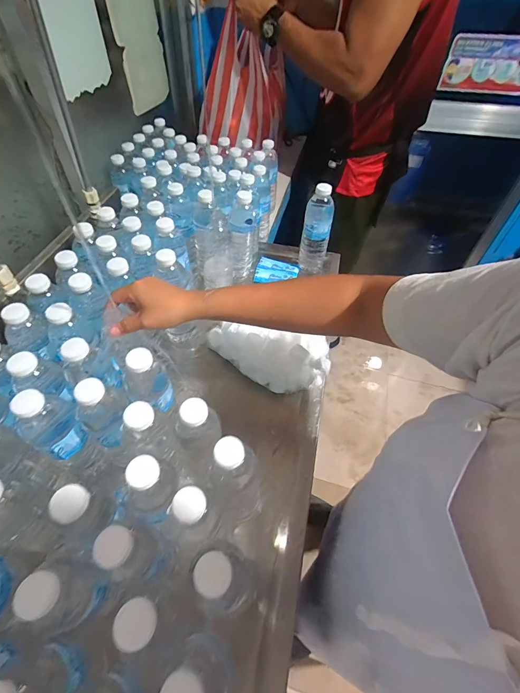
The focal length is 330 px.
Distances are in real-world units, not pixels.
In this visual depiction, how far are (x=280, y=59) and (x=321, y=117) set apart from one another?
272 millimetres

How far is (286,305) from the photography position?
41.6 cm

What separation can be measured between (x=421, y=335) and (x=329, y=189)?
0.452 m

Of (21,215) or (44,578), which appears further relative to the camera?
(21,215)

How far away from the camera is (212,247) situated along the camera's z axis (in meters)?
0.681

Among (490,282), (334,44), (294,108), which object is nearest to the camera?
(490,282)

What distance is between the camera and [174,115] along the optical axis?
1.214 metres

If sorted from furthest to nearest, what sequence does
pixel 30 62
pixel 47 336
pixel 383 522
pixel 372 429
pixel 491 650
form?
1. pixel 372 429
2. pixel 30 62
3. pixel 47 336
4. pixel 383 522
5. pixel 491 650

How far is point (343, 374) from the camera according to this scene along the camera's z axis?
1698 millimetres

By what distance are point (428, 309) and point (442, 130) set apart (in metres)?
1.370

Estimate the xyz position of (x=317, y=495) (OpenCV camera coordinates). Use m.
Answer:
(0.221, 0.583, 1.329)

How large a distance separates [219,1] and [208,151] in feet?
2.670

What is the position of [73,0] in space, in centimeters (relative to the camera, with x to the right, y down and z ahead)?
(-38.9, -71.9, 63.3)

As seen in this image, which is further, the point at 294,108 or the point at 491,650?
the point at 294,108

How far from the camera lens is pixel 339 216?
1.091 m

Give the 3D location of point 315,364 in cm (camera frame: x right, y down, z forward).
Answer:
(9.0, 2.8, 54.8)

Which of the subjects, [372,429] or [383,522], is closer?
[383,522]

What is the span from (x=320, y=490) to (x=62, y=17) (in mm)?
1575

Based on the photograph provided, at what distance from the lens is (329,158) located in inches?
40.10

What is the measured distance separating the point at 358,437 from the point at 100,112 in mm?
1445

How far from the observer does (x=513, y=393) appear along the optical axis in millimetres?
238

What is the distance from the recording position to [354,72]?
2.271 ft

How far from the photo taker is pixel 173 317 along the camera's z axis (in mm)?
418
